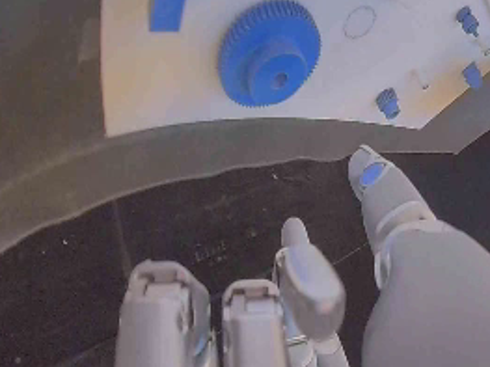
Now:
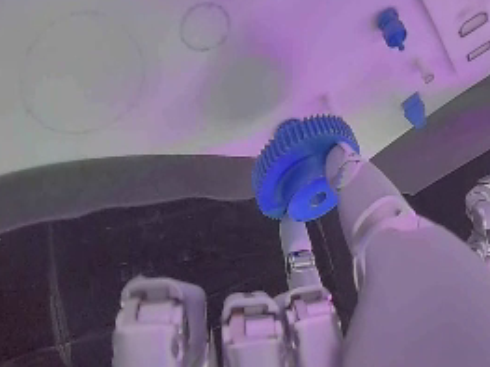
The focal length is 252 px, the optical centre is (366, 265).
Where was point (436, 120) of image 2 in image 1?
[489, 80]
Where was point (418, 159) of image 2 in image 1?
[467, 117]
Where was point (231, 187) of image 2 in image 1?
[332, 147]
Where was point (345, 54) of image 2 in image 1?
[434, 40]
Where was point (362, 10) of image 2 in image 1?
[449, 10]
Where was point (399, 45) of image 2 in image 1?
[473, 32]
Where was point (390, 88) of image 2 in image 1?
[457, 61]
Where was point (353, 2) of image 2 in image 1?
[445, 6]
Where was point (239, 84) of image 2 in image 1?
[366, 62]
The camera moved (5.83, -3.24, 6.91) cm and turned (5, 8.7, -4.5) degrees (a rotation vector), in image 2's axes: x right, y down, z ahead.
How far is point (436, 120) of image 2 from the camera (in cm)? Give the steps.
Match in image 1: (489, 80)
Lens distortion: too large to triangulate
Depth ≈ 30.9 cm
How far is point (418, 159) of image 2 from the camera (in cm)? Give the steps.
Match in image 1: (467, 117)
Lens distortion: too large to triangulate
Depth ≈ 44.7 cm
